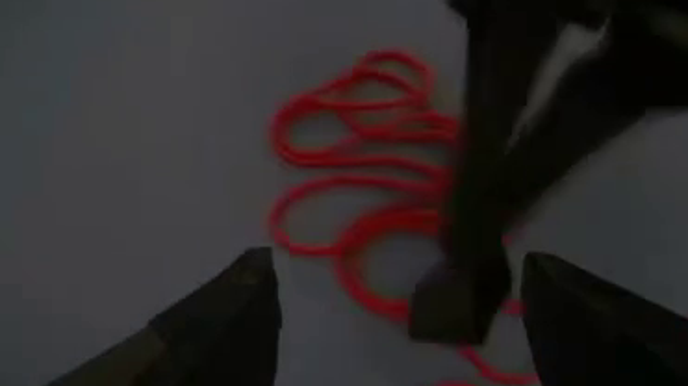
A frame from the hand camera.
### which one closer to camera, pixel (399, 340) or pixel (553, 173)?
pixel (553, 173)

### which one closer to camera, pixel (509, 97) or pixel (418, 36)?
pixel (509, 97)

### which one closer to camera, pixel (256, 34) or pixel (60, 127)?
pixel (60, 127)

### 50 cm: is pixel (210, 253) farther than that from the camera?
nope

